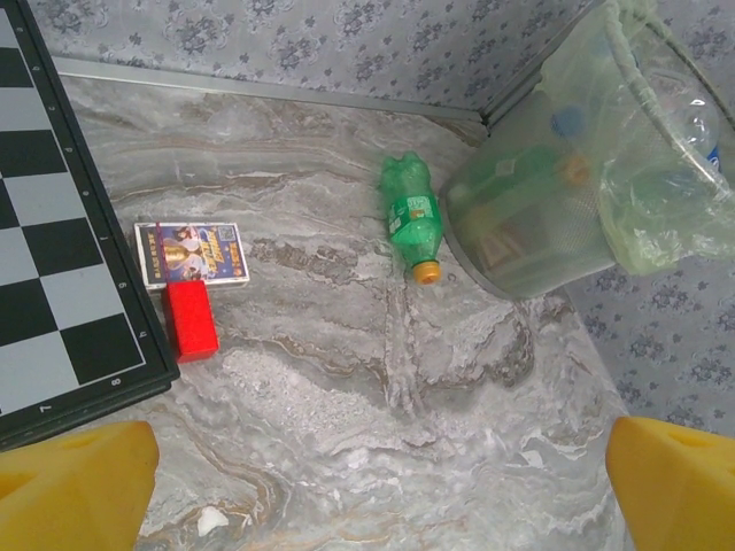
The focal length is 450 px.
[request] Width of the green soda bottle please. I need it in centimetres. Leave out the unit.
[reply] 6.2
[request] depth of the bin
I need it in centimetres. Leave out the unit.
[reply] 49.7
[request] please estimate depth for the chessboard
I need it in centimetres. Leave out the unit.
[reply] 30.7
[request] How long is the green soda bottle, as best you can tell in centimetres? Leave out the unit.
[reply] 15.8
[request] Depth reading at the red block in centimetres? Leave out the unit.
[reply] 35.2
[request] Is the green soda bottle or the small card the nearer one?
[reply] small card
[request] How long would the red block be if I held it up to a ruler in centimetres? Leave out the unit.
[reply] 6.4
